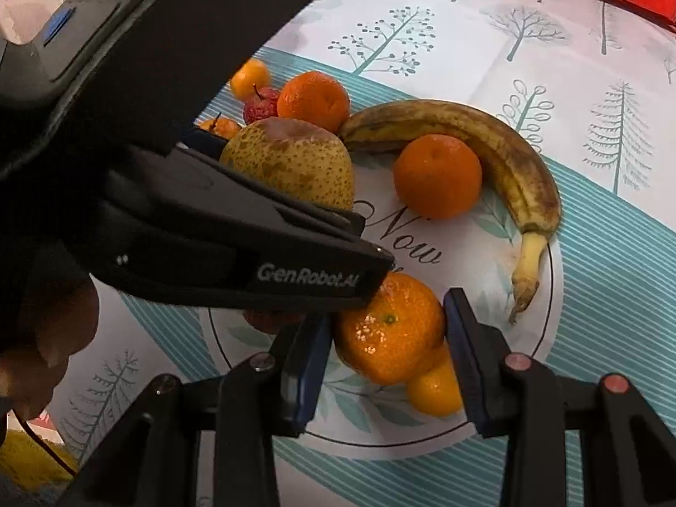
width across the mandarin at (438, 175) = 45 millimeters
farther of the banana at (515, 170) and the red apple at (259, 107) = the red apple
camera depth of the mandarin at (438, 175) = 162 millimeters
